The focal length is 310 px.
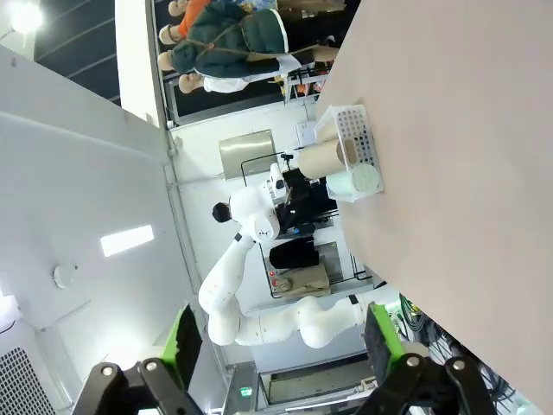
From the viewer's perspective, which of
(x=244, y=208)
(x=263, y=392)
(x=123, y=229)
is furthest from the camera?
(x=263, y=392)

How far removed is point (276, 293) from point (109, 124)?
2862 millimetres

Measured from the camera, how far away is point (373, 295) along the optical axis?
3.551 feet

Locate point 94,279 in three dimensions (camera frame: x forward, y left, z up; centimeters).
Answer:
(213.4, 146.9, -49.4)

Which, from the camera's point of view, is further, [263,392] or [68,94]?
[263,392]

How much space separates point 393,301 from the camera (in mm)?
1040

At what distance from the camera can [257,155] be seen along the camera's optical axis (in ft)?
13.893

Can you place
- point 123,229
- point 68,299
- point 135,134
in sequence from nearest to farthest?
1. point 68,299
2. point 123,229
3. point 135,134

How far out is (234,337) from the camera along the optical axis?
1.011m

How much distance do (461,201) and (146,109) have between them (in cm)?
435.4

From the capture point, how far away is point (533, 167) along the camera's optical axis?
21.3 centimetres

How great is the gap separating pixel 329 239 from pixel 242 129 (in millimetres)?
1954

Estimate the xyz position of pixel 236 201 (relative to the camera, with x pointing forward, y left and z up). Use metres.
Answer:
(0.882, 0.127, 0.045)

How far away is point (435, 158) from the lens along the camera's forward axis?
1.321 feet

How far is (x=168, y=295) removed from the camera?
340.1cm

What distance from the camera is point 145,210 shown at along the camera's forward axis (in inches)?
131.05

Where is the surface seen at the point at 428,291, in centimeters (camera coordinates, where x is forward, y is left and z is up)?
(51.7, -26.9, -13.6)

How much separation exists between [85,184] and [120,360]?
4.869 ft

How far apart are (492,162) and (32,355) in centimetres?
208.0

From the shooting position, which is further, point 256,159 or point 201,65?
point 256,159

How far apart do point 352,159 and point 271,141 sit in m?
3.713

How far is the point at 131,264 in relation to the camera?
276.7cm
